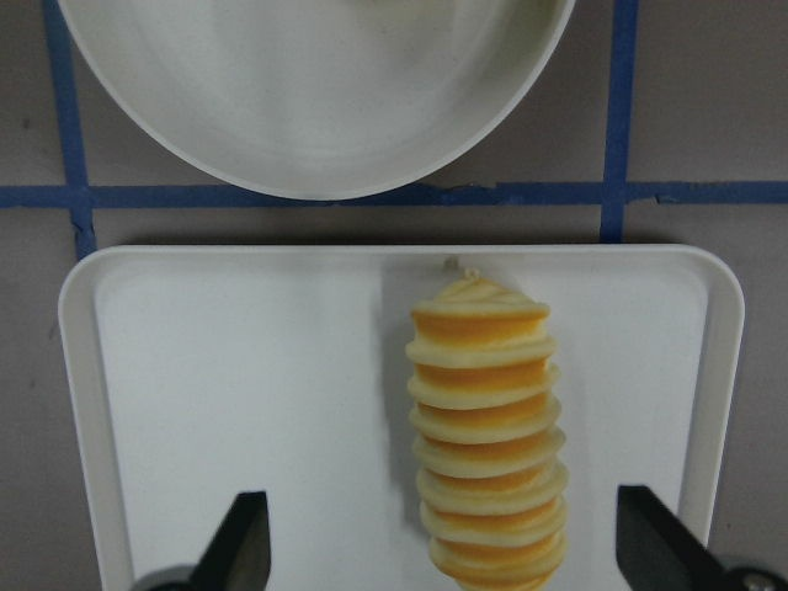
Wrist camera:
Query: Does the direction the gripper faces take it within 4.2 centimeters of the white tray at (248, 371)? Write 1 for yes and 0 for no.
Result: 0
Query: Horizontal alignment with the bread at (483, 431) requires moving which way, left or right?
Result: Right!
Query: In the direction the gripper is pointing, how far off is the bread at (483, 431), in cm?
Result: 7.4 centimeters forward.
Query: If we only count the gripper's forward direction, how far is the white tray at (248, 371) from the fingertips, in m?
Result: Approx. 0.117 meters.
